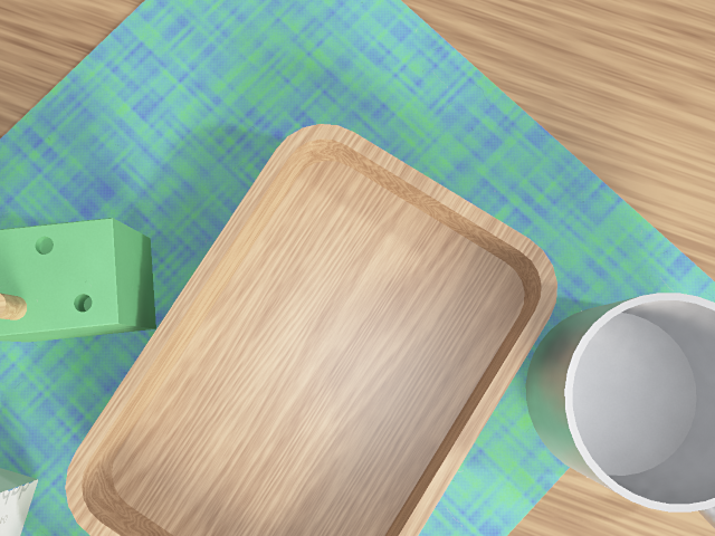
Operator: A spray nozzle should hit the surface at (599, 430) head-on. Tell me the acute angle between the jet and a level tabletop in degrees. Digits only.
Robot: 90
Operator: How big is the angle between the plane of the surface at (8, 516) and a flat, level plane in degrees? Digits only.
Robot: 90
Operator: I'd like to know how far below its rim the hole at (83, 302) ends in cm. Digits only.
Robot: 1.1
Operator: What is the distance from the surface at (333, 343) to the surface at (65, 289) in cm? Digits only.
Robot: 12.9
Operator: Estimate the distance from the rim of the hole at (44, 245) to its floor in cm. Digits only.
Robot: 0.4
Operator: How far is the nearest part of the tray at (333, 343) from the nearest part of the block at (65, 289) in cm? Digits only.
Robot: 1.2
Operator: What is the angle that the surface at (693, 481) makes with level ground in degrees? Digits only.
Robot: 90
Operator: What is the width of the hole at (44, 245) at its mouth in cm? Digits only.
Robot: 0.8
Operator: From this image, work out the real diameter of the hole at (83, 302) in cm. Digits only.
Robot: 0.8
